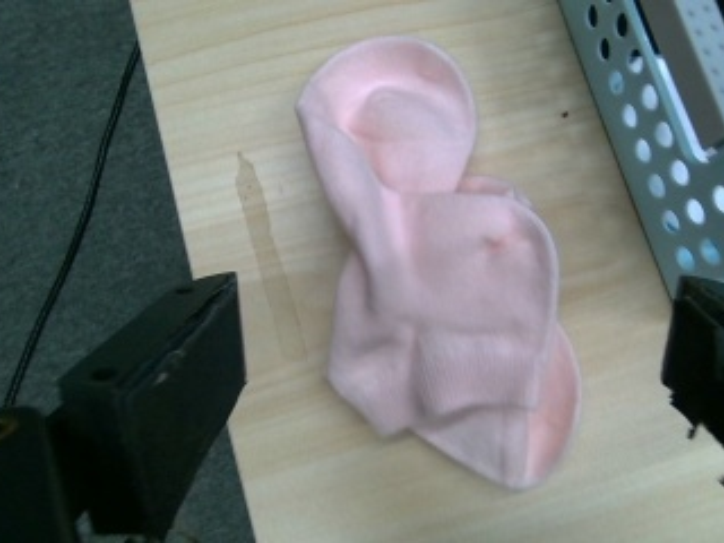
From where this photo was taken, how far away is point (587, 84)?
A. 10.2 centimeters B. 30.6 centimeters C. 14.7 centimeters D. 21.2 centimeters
D
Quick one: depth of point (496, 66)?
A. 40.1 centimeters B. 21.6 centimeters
B
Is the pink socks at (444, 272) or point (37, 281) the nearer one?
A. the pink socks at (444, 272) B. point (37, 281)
A
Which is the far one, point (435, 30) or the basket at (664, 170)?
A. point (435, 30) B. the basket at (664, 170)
A
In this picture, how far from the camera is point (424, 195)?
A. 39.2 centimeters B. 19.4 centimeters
B
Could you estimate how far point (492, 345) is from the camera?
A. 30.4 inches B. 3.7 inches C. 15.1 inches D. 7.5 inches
D
